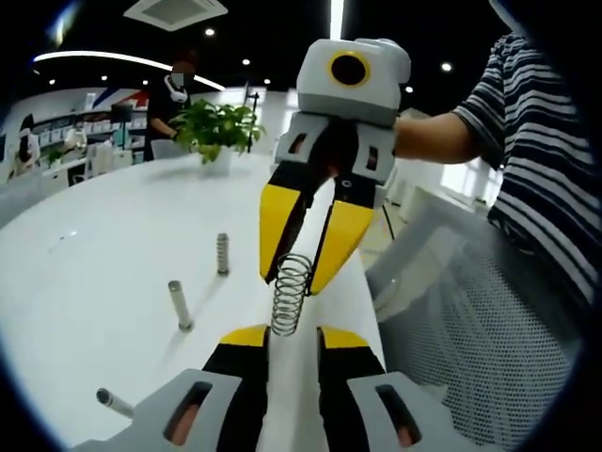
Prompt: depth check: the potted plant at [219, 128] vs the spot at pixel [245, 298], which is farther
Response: My answer is the potted plant at [219, 128].

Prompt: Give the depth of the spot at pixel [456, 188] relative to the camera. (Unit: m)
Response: I'd say 2.802 m.

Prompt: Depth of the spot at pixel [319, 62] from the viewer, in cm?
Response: Close to 9.9 cm.

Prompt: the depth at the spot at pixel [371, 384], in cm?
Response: The spot at pixel [371, 384] sits about 5.1 cm away.

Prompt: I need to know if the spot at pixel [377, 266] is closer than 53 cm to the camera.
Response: Yes

